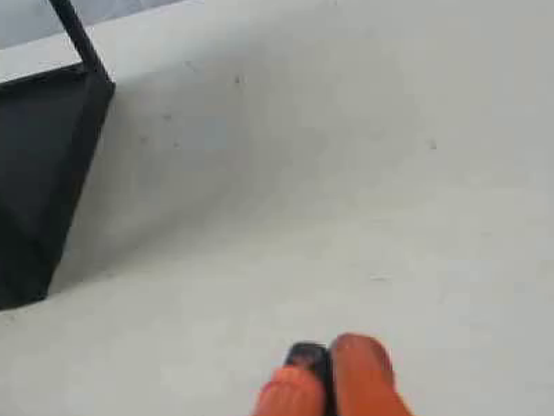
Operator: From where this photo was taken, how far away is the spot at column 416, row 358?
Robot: ~28.6 cm.
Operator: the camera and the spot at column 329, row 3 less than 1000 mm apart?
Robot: Yes.
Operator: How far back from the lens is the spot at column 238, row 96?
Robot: ~49.6 cm.
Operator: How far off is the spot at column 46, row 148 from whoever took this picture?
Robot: ~48.3 cm.
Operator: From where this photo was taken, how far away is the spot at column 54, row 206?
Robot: ~43.0 cm.
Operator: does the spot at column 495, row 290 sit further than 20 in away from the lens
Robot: No.
